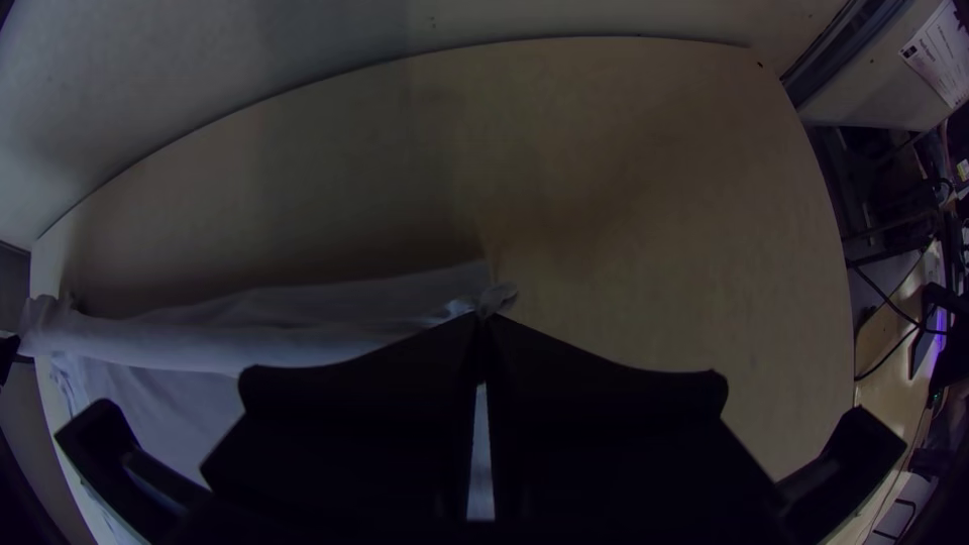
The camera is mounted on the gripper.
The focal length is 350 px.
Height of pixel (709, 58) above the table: 0 inches
